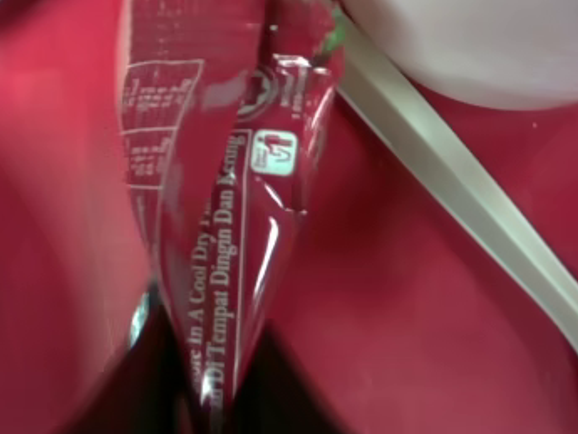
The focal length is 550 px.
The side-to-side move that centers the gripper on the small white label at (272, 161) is 0.9cm to the right.
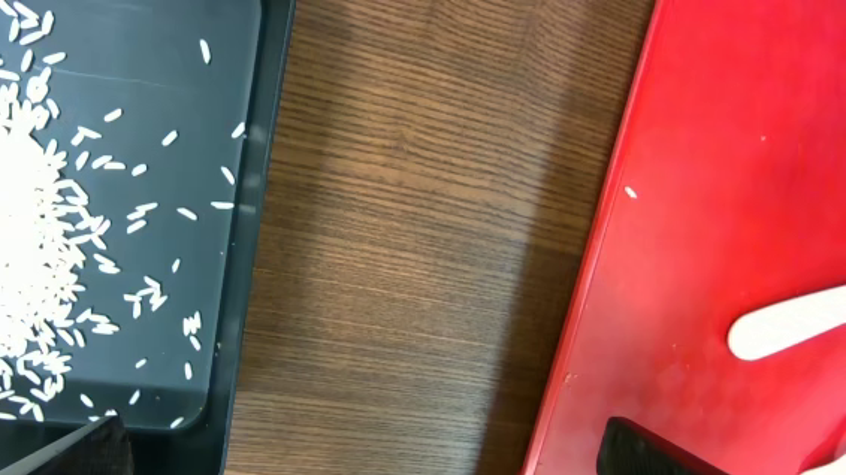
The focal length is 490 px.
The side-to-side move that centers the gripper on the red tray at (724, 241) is 15.4cm to the right.
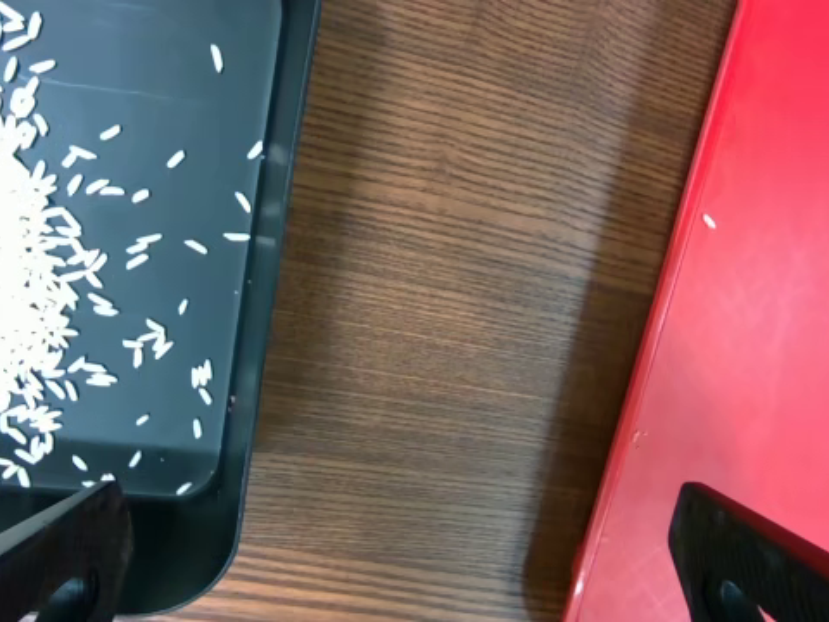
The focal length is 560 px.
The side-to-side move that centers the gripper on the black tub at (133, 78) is 7.3cm to the left.
